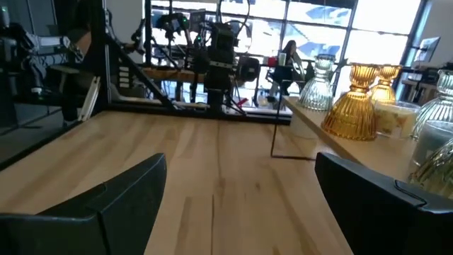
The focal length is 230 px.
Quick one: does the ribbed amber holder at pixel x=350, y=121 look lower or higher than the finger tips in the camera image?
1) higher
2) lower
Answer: 1
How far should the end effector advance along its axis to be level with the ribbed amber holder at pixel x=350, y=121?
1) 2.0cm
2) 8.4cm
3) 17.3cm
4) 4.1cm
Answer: 3
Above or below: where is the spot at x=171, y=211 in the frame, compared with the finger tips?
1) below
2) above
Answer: 1
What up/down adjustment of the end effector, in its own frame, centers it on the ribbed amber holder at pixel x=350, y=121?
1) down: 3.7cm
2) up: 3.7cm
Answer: 1
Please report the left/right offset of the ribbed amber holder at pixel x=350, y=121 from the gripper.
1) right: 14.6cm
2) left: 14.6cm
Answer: 1
